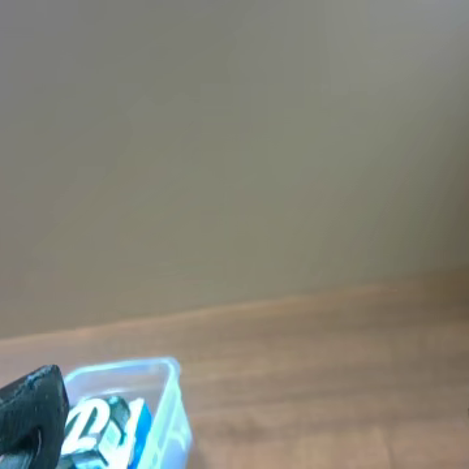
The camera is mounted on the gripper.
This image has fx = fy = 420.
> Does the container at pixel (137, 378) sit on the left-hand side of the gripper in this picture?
yes
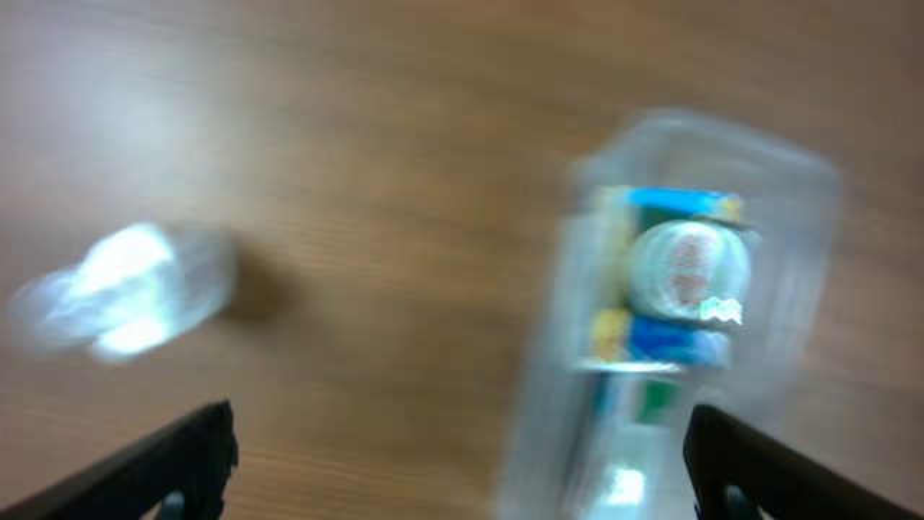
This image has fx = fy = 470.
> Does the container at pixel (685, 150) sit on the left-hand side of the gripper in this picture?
no
